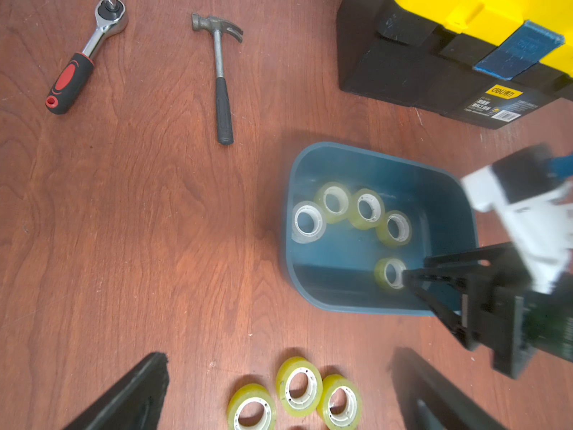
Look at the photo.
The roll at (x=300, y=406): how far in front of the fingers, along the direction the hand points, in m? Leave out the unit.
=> 0.079
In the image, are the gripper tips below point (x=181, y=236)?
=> yes
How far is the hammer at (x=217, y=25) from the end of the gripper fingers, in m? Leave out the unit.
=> 0.378
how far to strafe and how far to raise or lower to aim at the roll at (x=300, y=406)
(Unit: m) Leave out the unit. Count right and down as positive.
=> +0.019, +0.185
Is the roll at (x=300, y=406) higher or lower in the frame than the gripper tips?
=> lower
